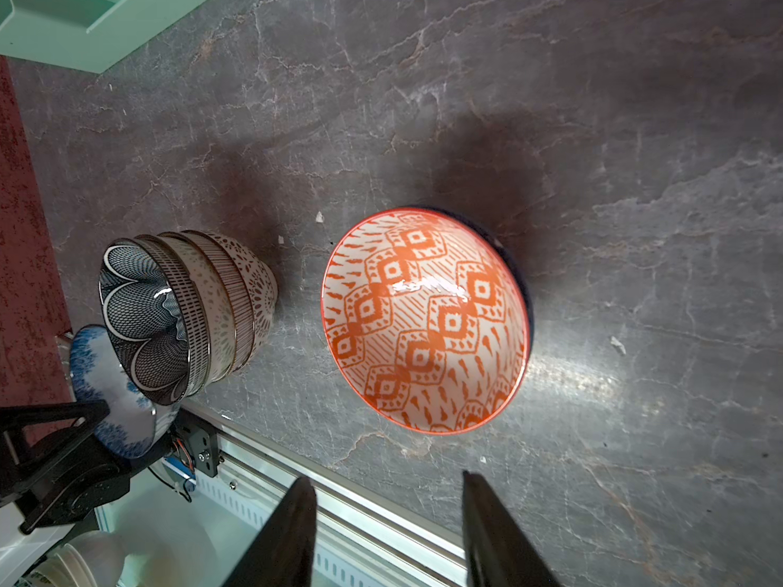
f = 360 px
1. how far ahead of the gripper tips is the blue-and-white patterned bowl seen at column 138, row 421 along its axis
22.0 centimetres
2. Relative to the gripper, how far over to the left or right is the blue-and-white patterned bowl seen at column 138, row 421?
26.6 centimetres left
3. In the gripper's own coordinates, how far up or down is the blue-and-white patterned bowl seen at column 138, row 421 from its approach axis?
19.6 centimetres down
